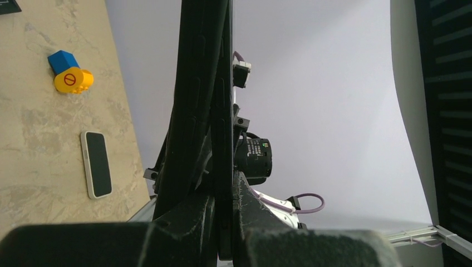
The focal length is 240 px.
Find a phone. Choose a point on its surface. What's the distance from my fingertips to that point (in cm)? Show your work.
Where the fingertips would meet: at (226, 174), depth: about 14.8 cm
Phone: at (94, 144), depth: about 54.2 cm
Forward = object depth - fingertip depth = 54.2 - 14.8 = 39.4 cm
Right of the fingertips: about -32.4 cm
Down from the fingertips: about -0.3 cm
Total distance = sqrt(forward^2 + right^2 + down^2) = sqrt(39.4^2 + (-32.4)^2 + (-0.3)^2) = 51.0 cm
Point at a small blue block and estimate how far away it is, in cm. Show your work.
Pixel: (61, 59)
Edges: (57, 52), (66, 69)
Apparent size = sqrt((66 - 57)^2 + (69 - 52)^2) = 19 px
Physical size: about 3.7 cm
Distance = focal length * physical size / apparent size = 240 * 3.7 / 19 = 46.7 cm
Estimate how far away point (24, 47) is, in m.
0.419
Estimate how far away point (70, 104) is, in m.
0.505
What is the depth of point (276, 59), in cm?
78.8
